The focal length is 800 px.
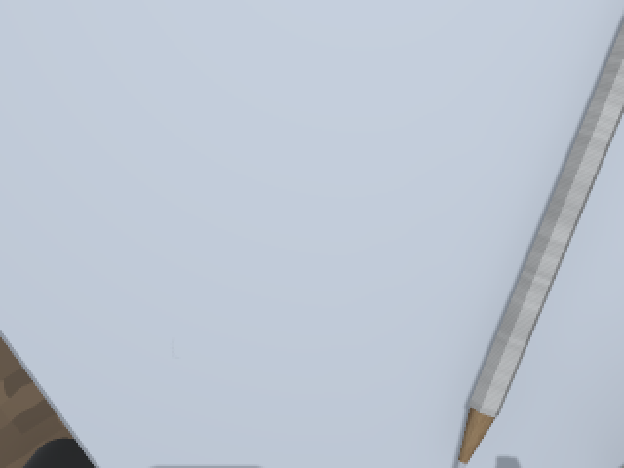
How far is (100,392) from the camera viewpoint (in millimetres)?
205

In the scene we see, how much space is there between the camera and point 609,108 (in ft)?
0.619

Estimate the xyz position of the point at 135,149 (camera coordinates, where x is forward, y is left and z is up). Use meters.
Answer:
(0.196, 0.043, 0.021)

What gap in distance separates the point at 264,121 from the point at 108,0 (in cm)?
4.7

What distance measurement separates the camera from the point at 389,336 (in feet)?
0.667

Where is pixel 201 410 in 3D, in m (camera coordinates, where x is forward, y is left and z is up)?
(0.205, 0.029, -0.046)

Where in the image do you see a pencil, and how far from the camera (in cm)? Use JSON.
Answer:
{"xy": [572, 192], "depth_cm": 19.1}

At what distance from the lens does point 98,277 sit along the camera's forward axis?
0.200m

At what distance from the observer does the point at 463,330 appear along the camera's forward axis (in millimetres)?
203

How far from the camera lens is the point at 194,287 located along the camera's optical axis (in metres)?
0.201

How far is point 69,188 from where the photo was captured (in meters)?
0.197

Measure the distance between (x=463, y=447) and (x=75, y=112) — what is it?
127 millimetres

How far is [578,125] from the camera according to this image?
19.7 cm
